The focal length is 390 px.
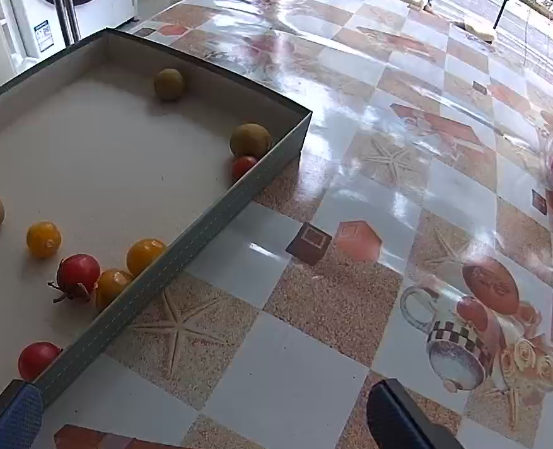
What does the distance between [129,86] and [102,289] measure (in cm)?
19.9

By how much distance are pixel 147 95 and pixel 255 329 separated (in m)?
0.207

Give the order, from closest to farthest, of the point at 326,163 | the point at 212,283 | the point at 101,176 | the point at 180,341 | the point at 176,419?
the point at 176,419 < the point at 180,341 < the point at 212,283 < the point at 101,176 < the point at 326,163

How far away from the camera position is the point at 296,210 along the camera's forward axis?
0.799 ft

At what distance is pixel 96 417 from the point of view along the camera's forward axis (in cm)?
15.0

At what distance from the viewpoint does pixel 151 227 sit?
0.708 feet

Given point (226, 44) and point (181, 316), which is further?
point (226, 44)

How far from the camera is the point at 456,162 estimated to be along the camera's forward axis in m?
0.307

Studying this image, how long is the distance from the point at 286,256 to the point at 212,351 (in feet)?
0.231

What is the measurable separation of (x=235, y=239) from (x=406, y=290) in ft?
0.350

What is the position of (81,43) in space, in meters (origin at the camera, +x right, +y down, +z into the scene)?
(-0.159, -0.164, 0.280)

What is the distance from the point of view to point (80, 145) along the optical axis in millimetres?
247

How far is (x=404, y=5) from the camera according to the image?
53.0 centimetres

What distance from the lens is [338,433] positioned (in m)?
0.168

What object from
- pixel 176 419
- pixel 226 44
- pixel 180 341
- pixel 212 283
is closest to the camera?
pixel 176 419

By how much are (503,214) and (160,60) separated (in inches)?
11.97

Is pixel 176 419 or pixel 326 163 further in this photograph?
pixel 326 163

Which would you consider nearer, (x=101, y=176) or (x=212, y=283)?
(x=212, y=283)

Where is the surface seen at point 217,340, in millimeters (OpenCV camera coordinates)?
(-28, 57, 185)

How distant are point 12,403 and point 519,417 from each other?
259 mm

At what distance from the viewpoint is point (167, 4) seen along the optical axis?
1.601m

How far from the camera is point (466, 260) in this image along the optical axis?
0.246 meters

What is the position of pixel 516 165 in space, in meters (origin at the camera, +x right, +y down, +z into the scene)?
(0.241, -0.065, 0.330)
